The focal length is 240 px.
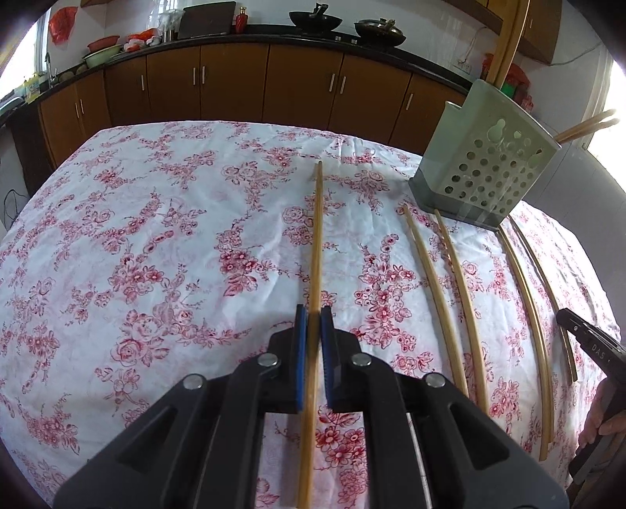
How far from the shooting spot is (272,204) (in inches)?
7.05

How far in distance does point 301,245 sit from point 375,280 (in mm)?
54

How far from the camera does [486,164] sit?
0.165 metres

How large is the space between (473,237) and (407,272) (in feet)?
0.380

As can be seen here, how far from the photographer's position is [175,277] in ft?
0.415

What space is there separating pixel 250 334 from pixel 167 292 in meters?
0.055

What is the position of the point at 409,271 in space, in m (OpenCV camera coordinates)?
(0.070, 0.011, 0.162)

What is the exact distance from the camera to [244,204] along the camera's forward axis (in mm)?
175

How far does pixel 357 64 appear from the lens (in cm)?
90.5

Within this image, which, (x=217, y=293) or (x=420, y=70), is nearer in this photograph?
(x=217, y=293)

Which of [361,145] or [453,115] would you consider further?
[361,145]

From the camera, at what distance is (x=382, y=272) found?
0.514 feet

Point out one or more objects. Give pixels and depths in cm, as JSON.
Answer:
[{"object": "pale green holder", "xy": [485, 172], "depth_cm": 17.2}, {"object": "bamboo chopstick", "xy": [317, 242], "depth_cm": 16.0}]

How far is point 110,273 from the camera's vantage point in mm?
116

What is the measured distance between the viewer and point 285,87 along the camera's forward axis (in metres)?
1.017

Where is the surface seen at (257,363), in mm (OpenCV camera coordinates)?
(-19, 37, 75)

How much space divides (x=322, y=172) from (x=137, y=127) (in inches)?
11.30

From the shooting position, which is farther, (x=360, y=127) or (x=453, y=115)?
(x=360, y=127)
